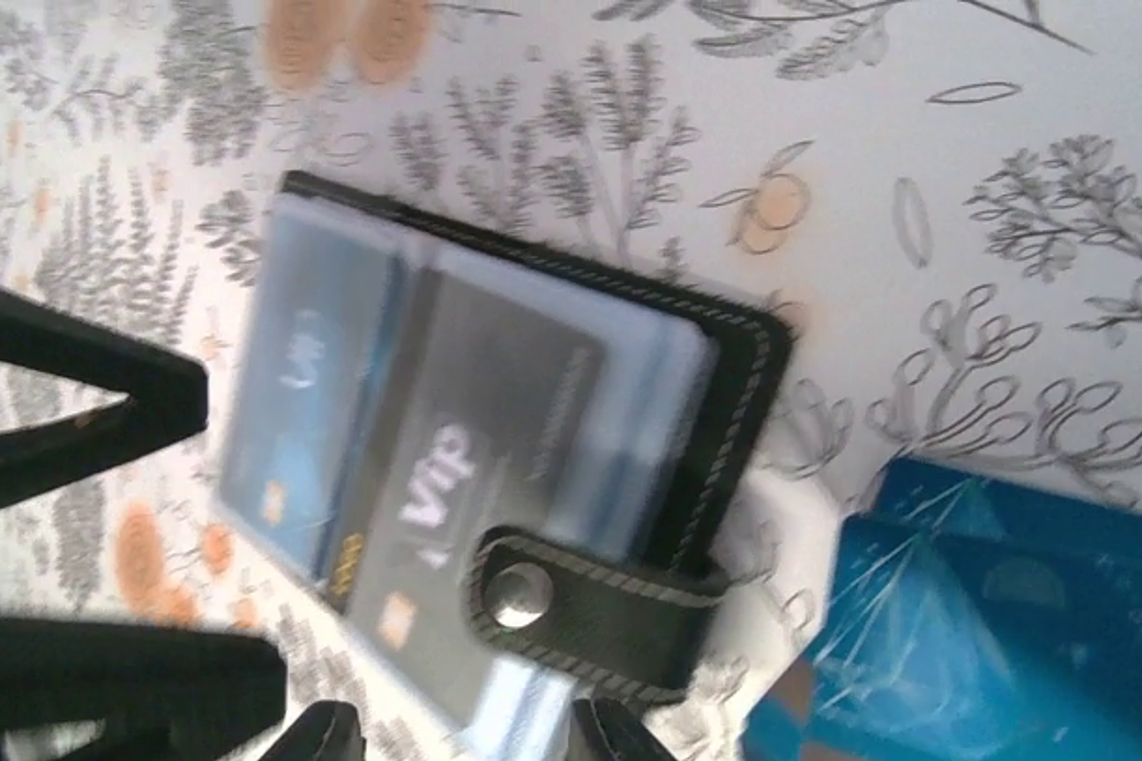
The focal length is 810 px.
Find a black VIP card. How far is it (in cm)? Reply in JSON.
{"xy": [498, 365], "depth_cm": 16.1}
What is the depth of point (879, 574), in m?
0.120
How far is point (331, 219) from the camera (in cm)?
20.6
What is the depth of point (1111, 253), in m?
0.104
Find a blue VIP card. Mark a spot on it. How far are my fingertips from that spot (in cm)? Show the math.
Where the fingertips would meet: at (475, 741), depth: about 9.5 cm
Blue VIP card: at (326, 298), depth: about 20.6 cm
Forward = object depth - fingertip depth = 20.6 - 9.5 = 11.1 cm
Right of the fingertips: about -3.6 cm
Down from the fingertips: about -7.4 cm
Straight-line distance = sqrt(forward^2 + right^2 + down^2) = sqrt(11.1^2 + (-3.6)^2 + (-7.4)^2) = 13.8 cm
